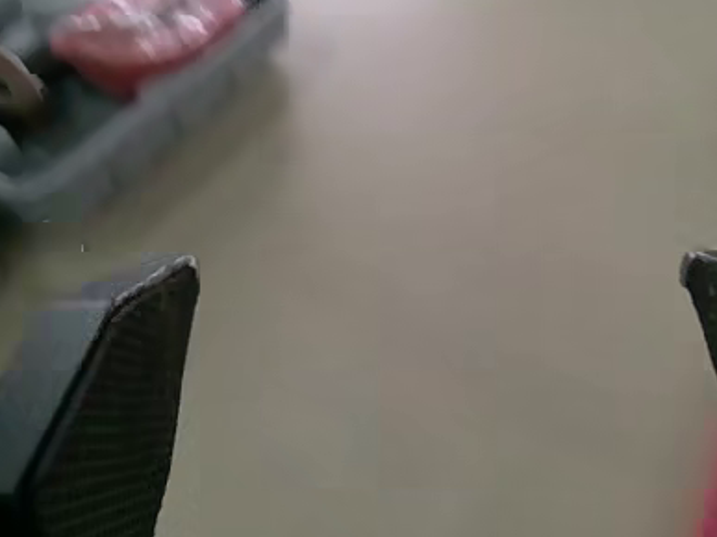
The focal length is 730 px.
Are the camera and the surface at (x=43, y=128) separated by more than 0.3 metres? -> Nope.
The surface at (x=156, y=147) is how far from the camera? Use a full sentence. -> From where the picture was taken, the surface at (x=156, y=147) is about 21.9 centimetres away.
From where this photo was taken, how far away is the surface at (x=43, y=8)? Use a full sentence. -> The distance between the lens and the surface at (x=43, y=8) is 26.2 centimetres.
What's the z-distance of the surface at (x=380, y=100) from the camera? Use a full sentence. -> The range from the camera to the surface at (x=380, y=100) is 22.6 centimetres.
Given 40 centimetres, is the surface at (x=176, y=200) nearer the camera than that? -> Yep.
